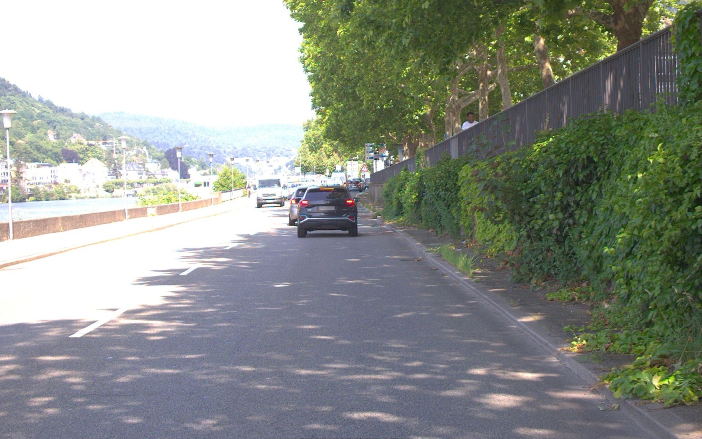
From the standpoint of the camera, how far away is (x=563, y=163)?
14.0 meters

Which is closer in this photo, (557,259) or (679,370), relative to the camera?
(679,370)

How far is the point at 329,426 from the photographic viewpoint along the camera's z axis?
8.00 meters

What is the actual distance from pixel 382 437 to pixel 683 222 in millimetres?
2654

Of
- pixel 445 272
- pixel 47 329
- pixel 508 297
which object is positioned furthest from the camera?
pixel 445 272

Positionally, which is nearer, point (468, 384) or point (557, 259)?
point (468, 384)

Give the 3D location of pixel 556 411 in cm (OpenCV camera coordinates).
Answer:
(138, 130, 836)

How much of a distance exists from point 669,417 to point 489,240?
59.7 ft

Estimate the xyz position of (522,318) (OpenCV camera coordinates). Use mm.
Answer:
(1854, 1098, 13365)

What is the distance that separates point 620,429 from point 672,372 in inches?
53.3

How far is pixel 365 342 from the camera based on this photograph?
1201cm

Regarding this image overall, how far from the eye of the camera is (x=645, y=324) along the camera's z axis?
444 inches

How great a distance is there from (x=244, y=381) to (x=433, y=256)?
1738cm

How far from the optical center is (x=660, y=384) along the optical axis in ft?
26.5

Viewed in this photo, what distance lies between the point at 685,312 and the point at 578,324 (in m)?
2.76

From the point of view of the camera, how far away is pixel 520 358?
10.9 metres

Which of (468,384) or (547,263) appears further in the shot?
(547,263)

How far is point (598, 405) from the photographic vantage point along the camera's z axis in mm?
8653

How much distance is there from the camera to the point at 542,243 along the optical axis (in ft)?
57.1

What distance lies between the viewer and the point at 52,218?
1704 inches

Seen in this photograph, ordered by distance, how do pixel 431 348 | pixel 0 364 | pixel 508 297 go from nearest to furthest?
pixel 0 364, pixel 431 348, pixel 508 297

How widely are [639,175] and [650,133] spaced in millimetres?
1621

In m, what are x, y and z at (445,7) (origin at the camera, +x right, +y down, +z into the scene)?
(2.04, -4.33, 26.35)
